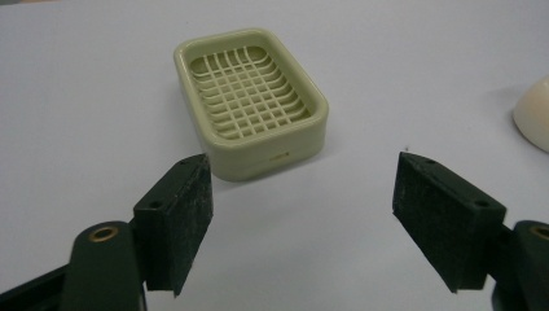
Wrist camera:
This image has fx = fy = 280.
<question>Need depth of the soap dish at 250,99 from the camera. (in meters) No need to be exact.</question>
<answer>0.21m.</answer>
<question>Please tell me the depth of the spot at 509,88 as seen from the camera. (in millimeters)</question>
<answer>249mm.</answer>
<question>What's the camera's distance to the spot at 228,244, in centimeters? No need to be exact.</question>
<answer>16cm.</answer>
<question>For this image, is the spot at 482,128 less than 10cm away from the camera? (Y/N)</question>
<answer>N.</answer>
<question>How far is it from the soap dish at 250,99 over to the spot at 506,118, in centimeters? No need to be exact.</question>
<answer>21cm.</answer>
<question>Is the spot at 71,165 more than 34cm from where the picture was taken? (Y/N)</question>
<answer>N.</answer>
